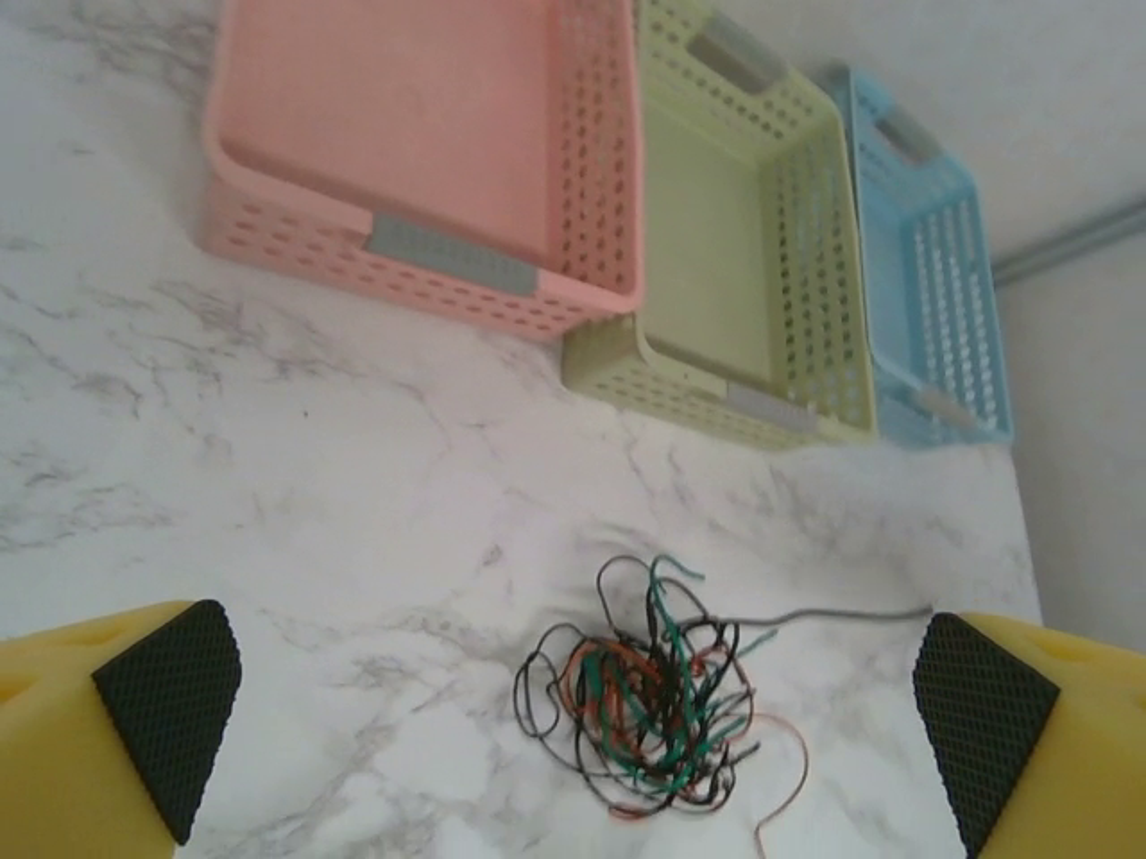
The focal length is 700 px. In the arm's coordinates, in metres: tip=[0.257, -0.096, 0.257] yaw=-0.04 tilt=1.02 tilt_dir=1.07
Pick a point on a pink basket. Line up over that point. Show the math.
Pink basket: at (432, 156)
Going straight down, the gripper lands at: (227, 671)
Offset right in the picture ~ 0.060 m
Offset up in the picture ~ 0.287 m
Picture right, in the arm's axes = (cos(yaw), sin(yaw)) = (cos(-0.04), sin(-0.04)) = (0.999, -0.040)
Picture up, in the arm's axes = (-sin(yaw), cos(yaw)) = (0.040, 0.999)
Move = offset right * picture right + offset up * picture up = 0.060 * (0.999, -0.040) + 0.287 * (0.040, 0.999) = (0.071, 0.284) m
Target = tip + move = (0.257, -0.096) + (0.071, 0.284) = (0.328, 0.188) m
Length of the move = sqrt(0.071**2 + 0.284**2) = 0.293 m
Lined up already (within 0.02 m)? 0.293 >= 0.02, so no
